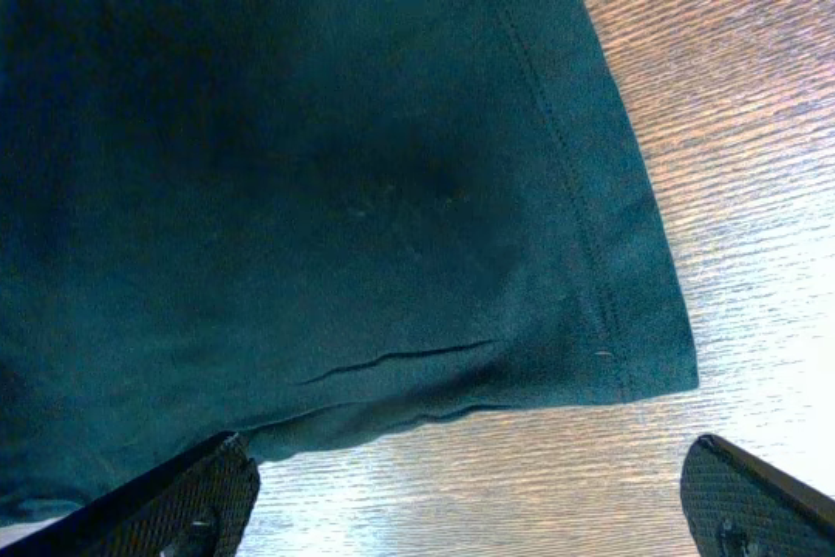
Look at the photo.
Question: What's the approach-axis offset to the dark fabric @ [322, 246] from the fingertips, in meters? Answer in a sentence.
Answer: The along-axis distance from the fingertips to the dark fabric @ [322, 246] works out to 0.101 m.

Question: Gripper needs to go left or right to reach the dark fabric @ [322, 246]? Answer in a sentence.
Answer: With respect to the fingers, the dark fabric @ [322, 246] is located on the left.

